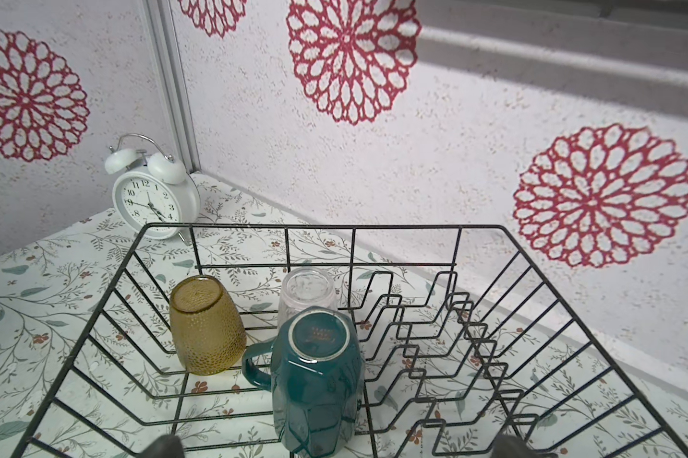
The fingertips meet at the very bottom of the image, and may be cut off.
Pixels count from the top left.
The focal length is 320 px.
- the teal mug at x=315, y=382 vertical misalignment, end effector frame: 86 millimetres down
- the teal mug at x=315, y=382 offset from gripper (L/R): 19 millimetres to the left
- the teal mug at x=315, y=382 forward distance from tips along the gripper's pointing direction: 116 millimetres
